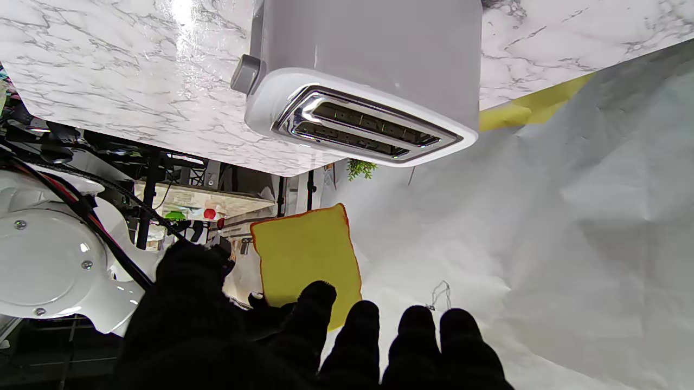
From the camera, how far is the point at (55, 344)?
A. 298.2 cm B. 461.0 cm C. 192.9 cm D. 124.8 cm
B

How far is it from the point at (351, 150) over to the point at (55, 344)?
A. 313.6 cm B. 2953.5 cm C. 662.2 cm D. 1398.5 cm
C

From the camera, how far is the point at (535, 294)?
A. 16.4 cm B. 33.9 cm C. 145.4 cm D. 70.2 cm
D

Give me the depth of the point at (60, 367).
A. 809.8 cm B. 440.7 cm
B

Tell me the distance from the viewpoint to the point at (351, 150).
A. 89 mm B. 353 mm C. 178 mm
B

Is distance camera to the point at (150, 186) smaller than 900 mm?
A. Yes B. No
B

